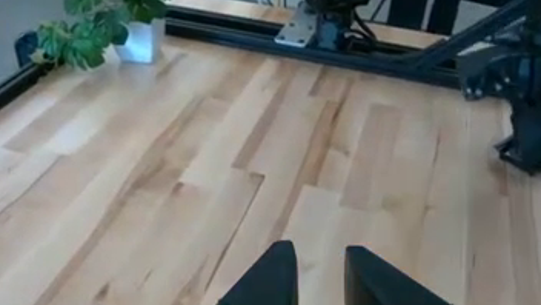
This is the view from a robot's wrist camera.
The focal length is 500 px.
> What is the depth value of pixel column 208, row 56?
Somewhere near 783 mm.
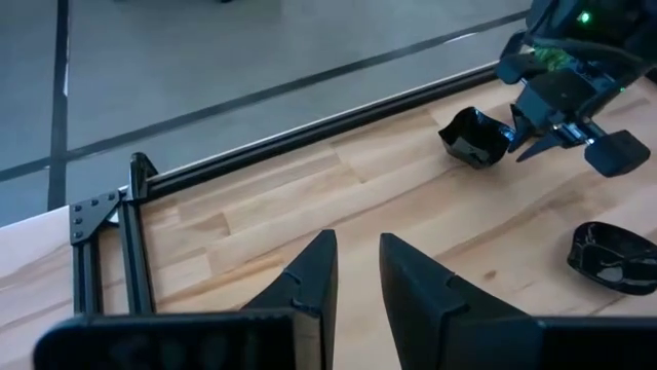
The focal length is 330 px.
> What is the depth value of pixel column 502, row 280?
Somewhere near 385 mm.
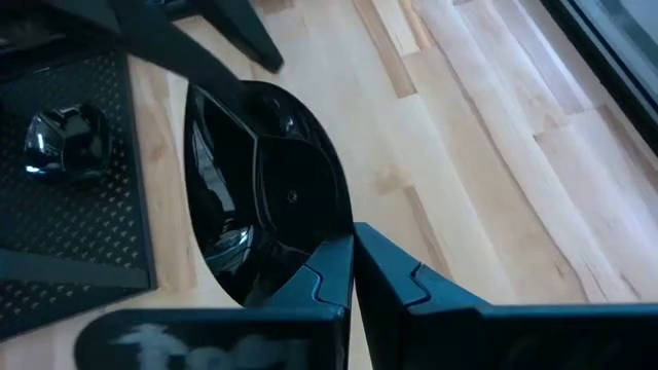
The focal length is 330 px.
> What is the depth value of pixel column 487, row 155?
Somewhere near 330 mm.
